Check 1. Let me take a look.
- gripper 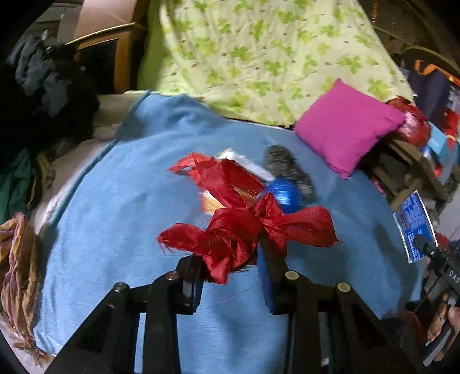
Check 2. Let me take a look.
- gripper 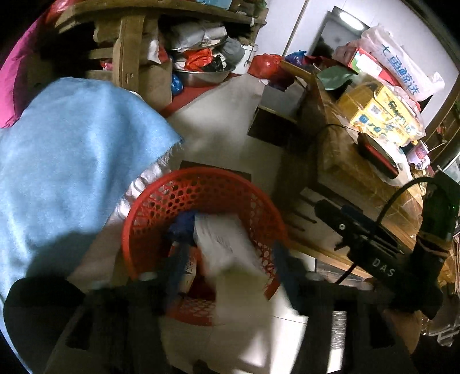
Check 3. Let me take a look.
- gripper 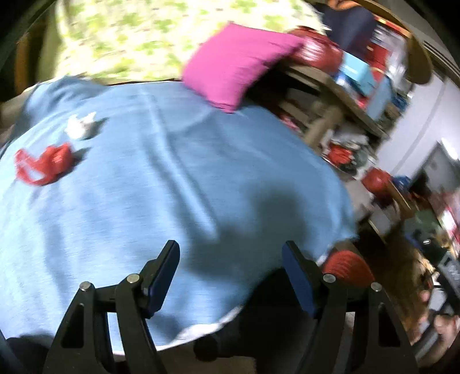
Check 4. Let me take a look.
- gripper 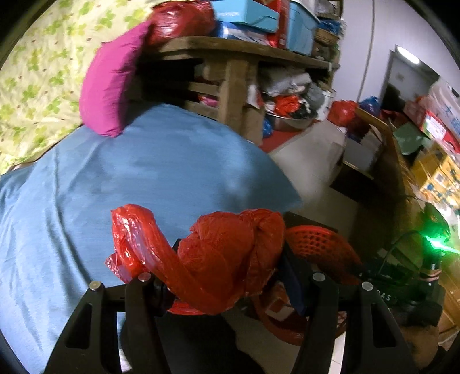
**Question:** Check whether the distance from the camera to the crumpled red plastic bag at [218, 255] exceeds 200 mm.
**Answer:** no

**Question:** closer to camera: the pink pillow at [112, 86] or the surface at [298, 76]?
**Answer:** the pink pillow at [112, 86]

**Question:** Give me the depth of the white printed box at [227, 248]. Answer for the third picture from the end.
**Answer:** 266 mm

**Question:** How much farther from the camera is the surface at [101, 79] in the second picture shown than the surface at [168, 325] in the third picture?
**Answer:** 305 mm

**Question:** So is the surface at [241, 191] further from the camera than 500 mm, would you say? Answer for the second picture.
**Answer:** no

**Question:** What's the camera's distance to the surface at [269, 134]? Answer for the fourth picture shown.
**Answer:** 1152 mm

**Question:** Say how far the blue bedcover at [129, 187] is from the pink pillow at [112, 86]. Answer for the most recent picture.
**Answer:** 325 mm

